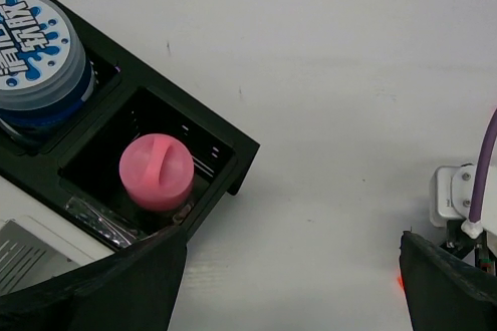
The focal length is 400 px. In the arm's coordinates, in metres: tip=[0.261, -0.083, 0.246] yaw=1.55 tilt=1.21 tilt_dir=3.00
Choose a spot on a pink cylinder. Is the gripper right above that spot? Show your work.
Pink cylinder: at (157, 170)
Where the gripper would land: (225, 285)
Error right in the image: about -0.057 m
Error up in the image: about 0.050 m
Image right, in the arm's axes = (cos(yaw), sin(yaw)) = (cos(1.55), sin(1.55)) = (0.021, 1.000)
Image up, in the arm's axes = (-sin(yaw), cos(yaw)) = (-1.000, 0.021)
Move = error right * image right + error up * image up = -0.057 * (0.021, 1.000) + 0.050 * (-1.000, 0.021) = (-0.051, -0.056) m
Goal = tip + move = (0.261, -0.083) + (-0.051, -0.056) = (0.210, -0.139) m
Length of the move = sqrt((-0.051)^2 + (-0.056)^2) = 0.076 m
Lined up (within 0.02 m)? 0.076 >= 0.02, so no
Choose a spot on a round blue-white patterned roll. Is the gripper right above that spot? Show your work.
Round blue-white patterned roll: at (30, 34)
Where the gripper would land: (225, 285)
Error right in the image: about -0.128 m
Error up in the image: about 0.115 m
Image right, in the arm's axes = (cos(yaw), sin(yaw)) = (cos(1.55), sin(1.55)) = (0.021, 1.000)
Image up, in the arm's axes = (-sin(yaw), cos(yaw)) = (-1.000, 0.021)
Move = error right * image right + error up * image up = -0.128 * (0.021, 1.000) + 0.115 * (-1.000, 0.021) = (-0.118, -0.126) m
Goal = tip + move = (0.261, -0.083) + (-0.118, -0.126) = (0.143, -0.209) m
Length of the move = sqrt((-0.118)^2 + (-0.126)^2) = 0.173 m
Lined up (within 0.02 m)? 0.173 >= 0.02, so no
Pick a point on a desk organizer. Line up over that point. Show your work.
Desk organizer: at (241, 155)
Where the gripper would land: (225, 285)
Error right in the image: about -0.008 m, ignoring height (the point only appears right of the landing spot because of the viewpoint)
Error up in the image: about 0.075 m
Image right, in the arm's axes = (cos(yaw), sin(yaw)) = (cos(1.55), sin(1.55)) = (0.021, 1.000)
Image up, in the arm's axes = (-sin(yaw), cos(yaw)) = (-1.000, 0.021)
Move = error right * image right + error up * image up = -0.008 * (0.021, 1.000) + 0.075 * (-1.000, 0.021) = (-0.075, -0.006) m
Goal = tip + move = (0.261, -0.083) + (-0.075, -0.006) = (0.186, -0.089) m
Length of the move = sqrt((-0.075)^2 + (-0.006)^2) = 0.075 m
Lined up to begin with (within 0.02 m)? 0.075 >= 0.02, so no
